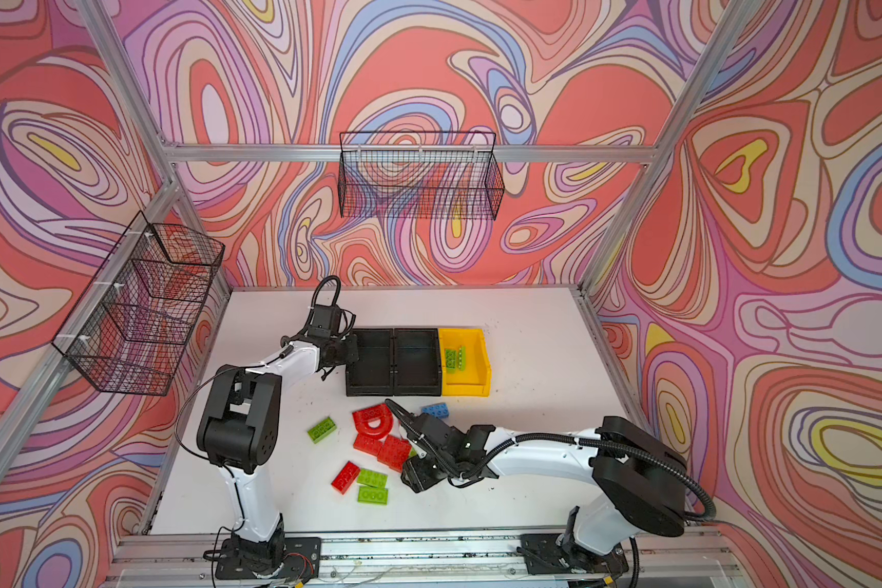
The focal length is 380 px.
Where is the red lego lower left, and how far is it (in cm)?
(349, 471), 83.7 cm
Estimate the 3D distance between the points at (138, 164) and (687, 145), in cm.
125.8
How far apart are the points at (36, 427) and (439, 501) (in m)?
0.72
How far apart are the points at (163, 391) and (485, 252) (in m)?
0.94
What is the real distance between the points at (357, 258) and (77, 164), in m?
0.69
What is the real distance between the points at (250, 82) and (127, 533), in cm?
100.2
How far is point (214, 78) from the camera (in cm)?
81.7
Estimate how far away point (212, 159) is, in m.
0.95
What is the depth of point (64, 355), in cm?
60.5
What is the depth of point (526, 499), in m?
0.82
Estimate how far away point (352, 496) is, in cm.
82.1
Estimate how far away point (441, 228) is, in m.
1.13
